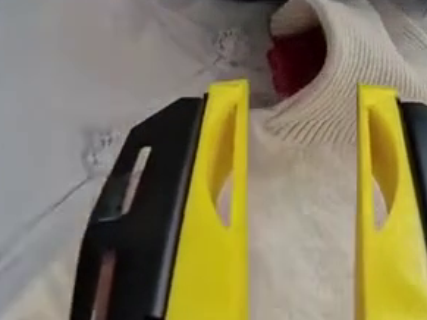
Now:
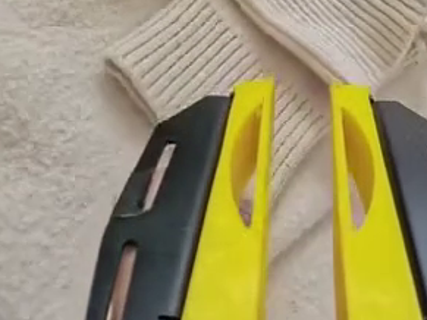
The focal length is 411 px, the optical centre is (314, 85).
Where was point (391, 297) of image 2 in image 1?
moved
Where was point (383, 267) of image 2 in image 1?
moved
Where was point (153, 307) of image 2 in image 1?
on the gripper
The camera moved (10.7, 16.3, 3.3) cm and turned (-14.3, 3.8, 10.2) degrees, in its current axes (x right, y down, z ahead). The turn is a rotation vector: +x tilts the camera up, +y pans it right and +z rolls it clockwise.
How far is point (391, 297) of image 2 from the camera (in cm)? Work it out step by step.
Match in image 1: it moved, so can't triangulate
Depth by eye ≈ 6.7 cm
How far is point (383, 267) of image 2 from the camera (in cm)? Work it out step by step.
Match in image 1: it moved, so can't triangulate
Depth by eye ≈ 7.2 cm
